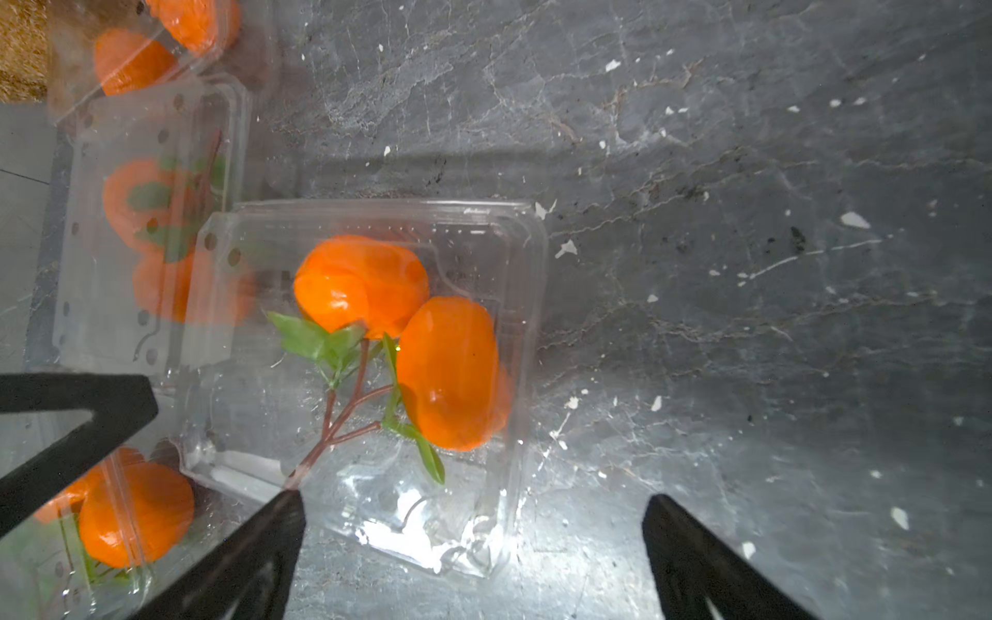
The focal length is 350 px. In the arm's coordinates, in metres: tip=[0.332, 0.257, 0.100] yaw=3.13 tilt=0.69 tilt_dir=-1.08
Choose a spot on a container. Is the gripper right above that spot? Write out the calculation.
Container: at (252, 392)
Spot straight below the gripper: (544, 440)
Offset right in the image ≈ -0.211 m
Offset up in the image ≈ 0.015 m
Image right, in the arm's axes = (cos(yaw), sin(yaw)) = (cos(3.13), sin(3.13)) = (-1.000, 0.012)
Image up, in the arm's axes = (-sin(yaw), cos(yaw)) = (-0.012, -1.000)
Move = offset right × image right + offset up × image up = -0.211 × (-1.000, 0.012) + 0.015 × (-0.012, -1.000) = (0.211, -0.018) m
New position = tip + move = (0.332, 0.257) + (0.211, -0.018) = (0.543, 0.239) m
Length of the move = √(0.211² + (-0.018)²) = 0.212 m
Lined up (within 0.02 m)? 0.212 ≥ 0.02, so no
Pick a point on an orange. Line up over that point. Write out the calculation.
Orange: at (452, 380)
Spot straight below the gripper: (544, 440)
Offset right in the image ≈ -0.030 m
Offset up in the image ≈ 0.030 m
Image right, in the arm's axes = (cos(yaw), sin(yaw)) = (cos(3.13), sin(3.13)) = (-1.000, 0.012)
Image up, in the arm's axes = (-sin(yaw), cos(yaw)) = (-0.012, -1.000)
Move = offset right × image right + offset up × image up = -0.030 × (-1.000, 0.012) + 0.030 × (-0.012, -1.000) = (0.030, -0.030) m
New position = tip + move = (0.332, 0.257) + (0.030, -0.030) = (0.362, 0.227) m
Length of the move = √(0.030² + (-0.030)²) = 0.042 m
Lined up to begin with (within 0.02 m)? 0.042 ≥ 0.02, so no
